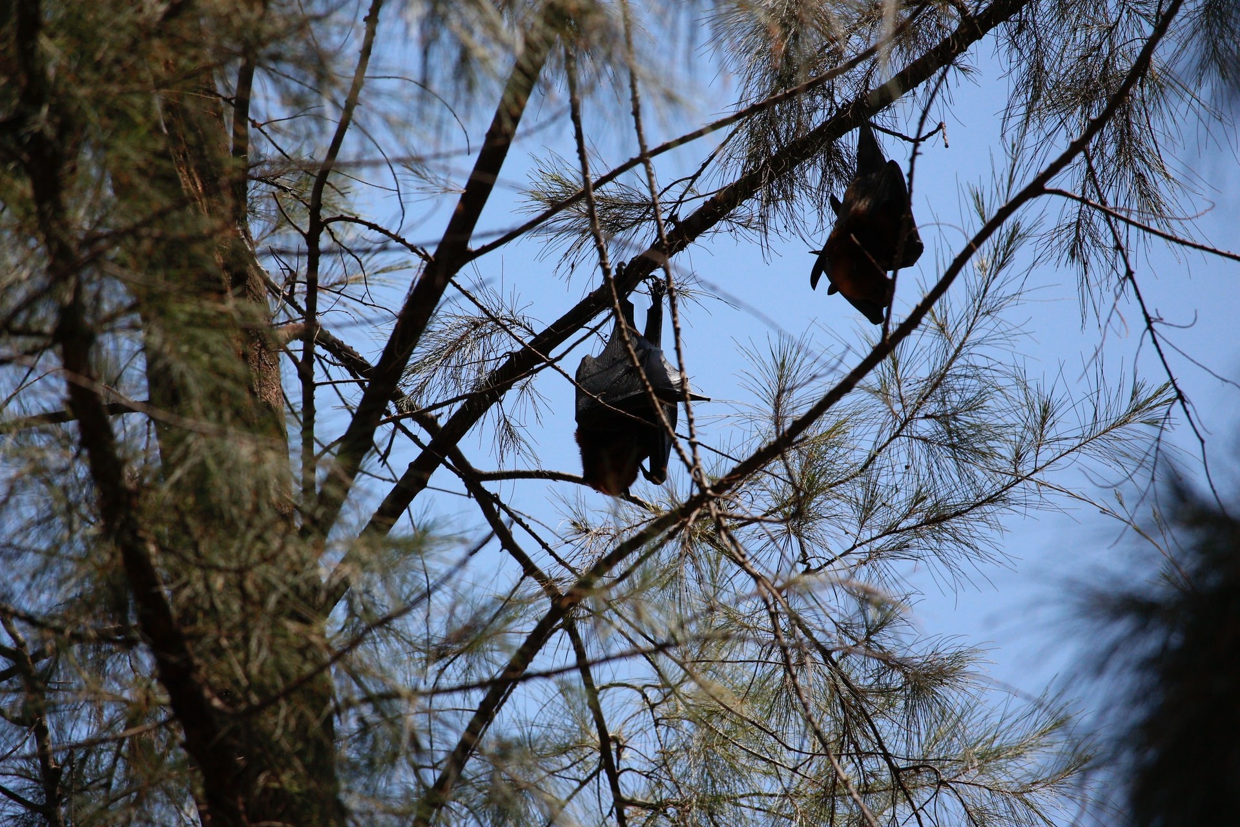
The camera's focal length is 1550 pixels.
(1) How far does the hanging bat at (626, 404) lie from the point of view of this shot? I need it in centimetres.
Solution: I'd estimate 210.8 cm.
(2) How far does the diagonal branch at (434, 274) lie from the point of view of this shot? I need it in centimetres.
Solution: I'd estimate 168.7 cm.
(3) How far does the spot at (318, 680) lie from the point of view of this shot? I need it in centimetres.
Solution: I'd estimate 138.1 cm.
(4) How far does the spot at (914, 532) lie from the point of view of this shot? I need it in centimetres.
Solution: I'd estimate 198.8 cm.
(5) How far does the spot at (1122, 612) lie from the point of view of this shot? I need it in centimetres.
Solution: I'd estimate 124.8 cm.
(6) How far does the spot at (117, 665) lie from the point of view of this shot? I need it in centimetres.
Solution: I'd estimate 142.8 cm.
